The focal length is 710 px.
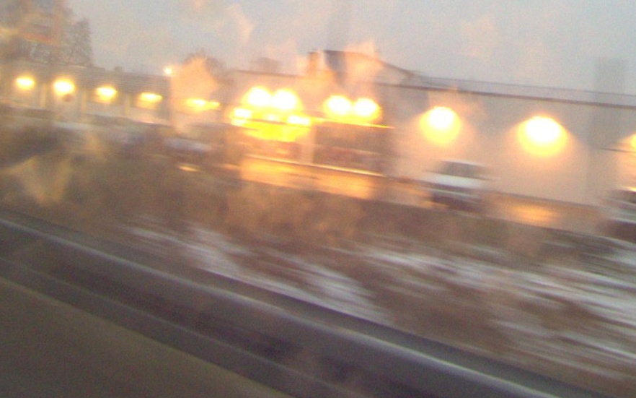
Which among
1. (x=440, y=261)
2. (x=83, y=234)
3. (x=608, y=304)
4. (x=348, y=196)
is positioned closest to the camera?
(x=83, y=234)

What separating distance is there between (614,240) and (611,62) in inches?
202

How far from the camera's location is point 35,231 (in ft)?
37.8

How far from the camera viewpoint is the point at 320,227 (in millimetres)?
17786

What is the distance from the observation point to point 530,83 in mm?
32708

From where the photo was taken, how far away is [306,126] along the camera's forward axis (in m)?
38.5

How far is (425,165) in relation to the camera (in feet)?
116

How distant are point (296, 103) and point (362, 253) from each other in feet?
75.9

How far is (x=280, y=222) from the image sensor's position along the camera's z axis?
59.7 feet

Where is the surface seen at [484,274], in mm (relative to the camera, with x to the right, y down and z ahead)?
(3698, 1600, 15723)

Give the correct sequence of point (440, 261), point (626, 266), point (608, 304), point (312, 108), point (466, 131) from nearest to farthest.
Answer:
point (608, 304) → point (440, 261) → point (626, 266) → point (466, 131) → point (312, 108)

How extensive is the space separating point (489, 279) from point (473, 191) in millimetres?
8421

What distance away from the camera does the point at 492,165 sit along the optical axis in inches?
1323

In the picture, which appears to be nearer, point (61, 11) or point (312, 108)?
point (61, 11)

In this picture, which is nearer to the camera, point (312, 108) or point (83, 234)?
point (83, 234)

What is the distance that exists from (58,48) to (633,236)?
78.6 ft

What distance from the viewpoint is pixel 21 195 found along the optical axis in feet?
48.9

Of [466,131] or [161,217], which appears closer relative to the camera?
[161,217]

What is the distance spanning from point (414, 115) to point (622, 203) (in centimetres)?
1540

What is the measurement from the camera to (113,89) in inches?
2430

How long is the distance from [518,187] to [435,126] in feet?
16.4

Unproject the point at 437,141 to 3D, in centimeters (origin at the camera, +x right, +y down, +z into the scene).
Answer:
(599, -276, 3494)

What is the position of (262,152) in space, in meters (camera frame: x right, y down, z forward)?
(-3.01, -2.52, 39.92)
